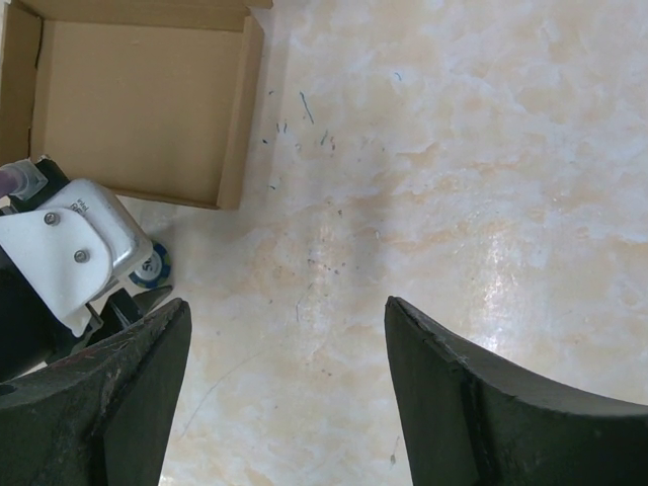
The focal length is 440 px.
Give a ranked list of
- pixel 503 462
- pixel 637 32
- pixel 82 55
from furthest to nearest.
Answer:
pixel 82 55 → pixel 637 32 → pixel 503 462

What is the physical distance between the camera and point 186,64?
0.328m

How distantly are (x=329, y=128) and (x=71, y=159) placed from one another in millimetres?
217

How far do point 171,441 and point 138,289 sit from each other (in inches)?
5.09

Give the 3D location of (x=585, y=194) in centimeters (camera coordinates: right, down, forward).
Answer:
(16.6, -3.1, 28.6)

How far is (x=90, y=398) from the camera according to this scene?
7.4 centimetres

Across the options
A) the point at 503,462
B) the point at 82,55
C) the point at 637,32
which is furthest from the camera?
the point at 82,55

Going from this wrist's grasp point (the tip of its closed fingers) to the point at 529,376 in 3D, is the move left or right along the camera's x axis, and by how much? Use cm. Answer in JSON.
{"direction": "right", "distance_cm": 5.3}

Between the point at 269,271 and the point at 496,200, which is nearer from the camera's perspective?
the point at 496,200

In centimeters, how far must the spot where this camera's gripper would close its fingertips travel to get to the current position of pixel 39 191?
11.5

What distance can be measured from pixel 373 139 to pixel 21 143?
0.947 feet

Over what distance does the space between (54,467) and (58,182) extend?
0.144m

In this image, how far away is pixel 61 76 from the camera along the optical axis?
347 mm

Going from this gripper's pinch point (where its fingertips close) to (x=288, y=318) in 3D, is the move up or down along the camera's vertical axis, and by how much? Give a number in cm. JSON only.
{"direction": "down", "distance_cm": 3.5}

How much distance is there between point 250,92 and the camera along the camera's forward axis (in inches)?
12.16

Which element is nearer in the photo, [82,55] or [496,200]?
[496,200]

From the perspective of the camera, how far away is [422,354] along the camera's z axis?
10.9 cm

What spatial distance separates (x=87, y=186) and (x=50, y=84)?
0.243 meters

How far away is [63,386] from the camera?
0.072 m

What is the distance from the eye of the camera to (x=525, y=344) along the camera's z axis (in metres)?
0.298

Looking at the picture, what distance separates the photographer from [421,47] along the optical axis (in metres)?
0.299

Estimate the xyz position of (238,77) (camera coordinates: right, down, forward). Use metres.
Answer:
(-0.058, -0.111, 0.292)

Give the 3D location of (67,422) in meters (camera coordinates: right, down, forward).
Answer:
(-0.041, 0.028, 0.066)

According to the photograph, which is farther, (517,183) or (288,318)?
(288,318)

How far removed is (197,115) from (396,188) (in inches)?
6.26

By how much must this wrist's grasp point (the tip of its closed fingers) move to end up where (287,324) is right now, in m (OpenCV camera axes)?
(-0.016, 0.040, 0.179)

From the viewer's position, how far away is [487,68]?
0.959 ft
